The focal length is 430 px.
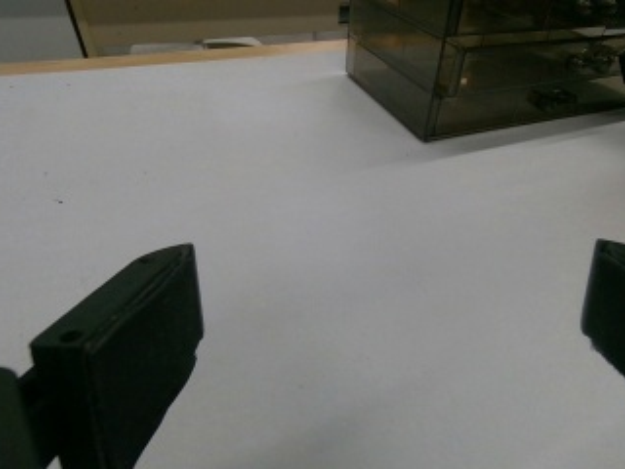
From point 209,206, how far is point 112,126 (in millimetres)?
121

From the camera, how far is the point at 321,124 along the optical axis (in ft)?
1.028

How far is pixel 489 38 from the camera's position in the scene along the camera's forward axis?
259 millimetres

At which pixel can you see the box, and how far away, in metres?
[479, 67], 0.271 metres

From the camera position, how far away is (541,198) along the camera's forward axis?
0.811ft

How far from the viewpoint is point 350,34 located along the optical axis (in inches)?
13.77

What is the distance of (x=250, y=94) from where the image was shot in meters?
0.350

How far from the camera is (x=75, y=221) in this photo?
0.225m

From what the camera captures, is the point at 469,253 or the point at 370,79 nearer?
the point at 469,253

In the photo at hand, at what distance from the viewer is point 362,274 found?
0.198m

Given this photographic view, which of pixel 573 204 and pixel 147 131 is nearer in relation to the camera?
pixel 573 204

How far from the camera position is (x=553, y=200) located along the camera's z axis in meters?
0.246

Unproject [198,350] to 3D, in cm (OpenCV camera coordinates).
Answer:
(-4.4, 4.5, 16.7)

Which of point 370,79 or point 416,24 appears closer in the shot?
point 416,24

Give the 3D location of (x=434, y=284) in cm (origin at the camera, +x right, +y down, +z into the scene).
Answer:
(5.7, 2.3, 19.4)

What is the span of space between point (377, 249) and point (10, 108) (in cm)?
28.7

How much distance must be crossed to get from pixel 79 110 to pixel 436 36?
0.255 m

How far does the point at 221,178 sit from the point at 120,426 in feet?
0.663
